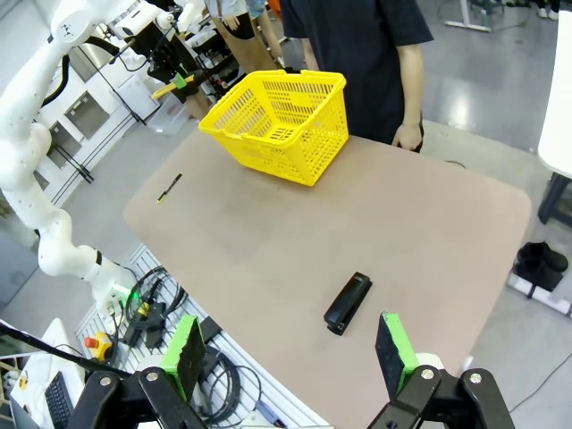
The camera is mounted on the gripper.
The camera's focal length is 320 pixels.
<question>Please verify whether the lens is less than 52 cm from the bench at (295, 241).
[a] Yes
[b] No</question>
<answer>[b]</answer>
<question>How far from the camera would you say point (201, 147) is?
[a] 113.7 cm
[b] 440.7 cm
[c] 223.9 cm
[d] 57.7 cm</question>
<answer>[a]</answer>
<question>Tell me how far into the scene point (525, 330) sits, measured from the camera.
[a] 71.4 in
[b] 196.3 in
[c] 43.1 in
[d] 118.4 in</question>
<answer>[c]</answer>
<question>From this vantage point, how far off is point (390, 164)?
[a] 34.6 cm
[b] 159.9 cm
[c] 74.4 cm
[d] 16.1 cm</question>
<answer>[c]</answer>
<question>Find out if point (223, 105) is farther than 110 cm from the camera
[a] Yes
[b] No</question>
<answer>[b]</answer>
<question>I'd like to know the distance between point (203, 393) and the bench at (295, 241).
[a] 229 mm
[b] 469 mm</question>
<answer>[b]</answer>
